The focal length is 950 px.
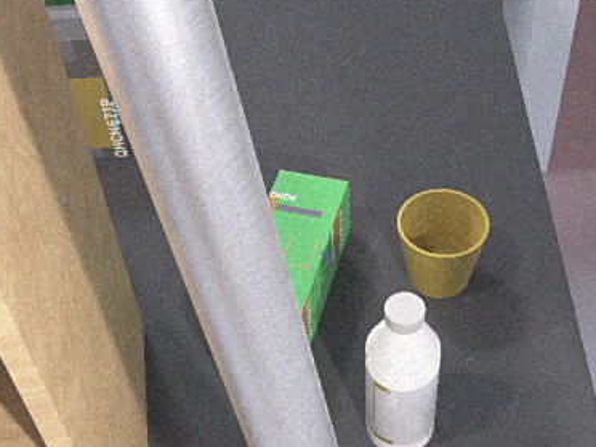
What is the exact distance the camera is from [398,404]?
2.448 feet

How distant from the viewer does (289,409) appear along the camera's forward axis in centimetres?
45.6

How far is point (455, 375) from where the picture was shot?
0.854m

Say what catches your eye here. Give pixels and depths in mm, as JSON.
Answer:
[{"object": "bottle", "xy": [401, 377], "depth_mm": 718}, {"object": "cup", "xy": [441, 233], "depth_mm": 934}]

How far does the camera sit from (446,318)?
0.897 m

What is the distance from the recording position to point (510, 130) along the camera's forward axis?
106.5 centimetres

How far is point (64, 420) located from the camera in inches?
20.58

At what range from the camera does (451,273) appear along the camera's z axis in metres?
0.873
